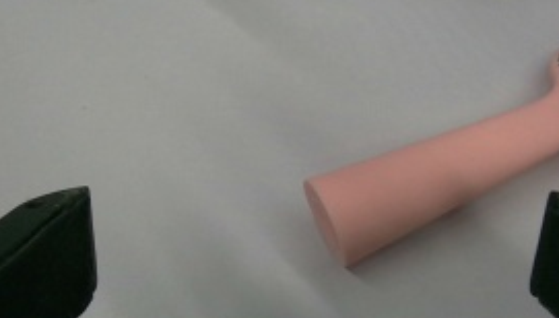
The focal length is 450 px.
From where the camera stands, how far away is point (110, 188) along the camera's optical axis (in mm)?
175

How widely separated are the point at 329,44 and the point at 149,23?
0.298 ft

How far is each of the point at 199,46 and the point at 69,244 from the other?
15.3 centimetres

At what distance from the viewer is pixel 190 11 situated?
228mm

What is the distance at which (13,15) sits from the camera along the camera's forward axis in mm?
234

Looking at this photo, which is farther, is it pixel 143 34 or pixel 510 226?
pixel 143 34

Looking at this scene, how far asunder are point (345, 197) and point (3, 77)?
0.18 metres

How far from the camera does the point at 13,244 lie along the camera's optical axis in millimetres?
65

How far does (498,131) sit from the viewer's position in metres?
0.16

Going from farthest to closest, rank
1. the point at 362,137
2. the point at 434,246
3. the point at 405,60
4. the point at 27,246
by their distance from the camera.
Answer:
the point at 405,60 → the point at 362,137 → the point at 434,246 → the point at 27,246

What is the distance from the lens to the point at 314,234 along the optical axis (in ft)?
0.53

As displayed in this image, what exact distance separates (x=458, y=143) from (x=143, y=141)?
12.2 cm

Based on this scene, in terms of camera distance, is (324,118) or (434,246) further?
(324,118)

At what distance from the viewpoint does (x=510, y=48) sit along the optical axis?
20.4cm

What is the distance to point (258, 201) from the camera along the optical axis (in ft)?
0.56

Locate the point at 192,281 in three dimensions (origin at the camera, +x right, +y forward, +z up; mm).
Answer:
(-30, 154, -42)

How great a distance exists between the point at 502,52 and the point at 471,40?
0.01m

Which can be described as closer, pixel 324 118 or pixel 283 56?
pixel 324 118

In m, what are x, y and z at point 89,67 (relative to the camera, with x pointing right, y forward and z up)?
(-0.090, 0.211, 0.044)

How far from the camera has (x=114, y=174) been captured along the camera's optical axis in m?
0.18

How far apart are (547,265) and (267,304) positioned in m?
0.09

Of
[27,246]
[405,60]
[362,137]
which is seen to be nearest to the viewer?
[27,246]

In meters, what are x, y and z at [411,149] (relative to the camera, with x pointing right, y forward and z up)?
(0.045, 0.154, 0.003)
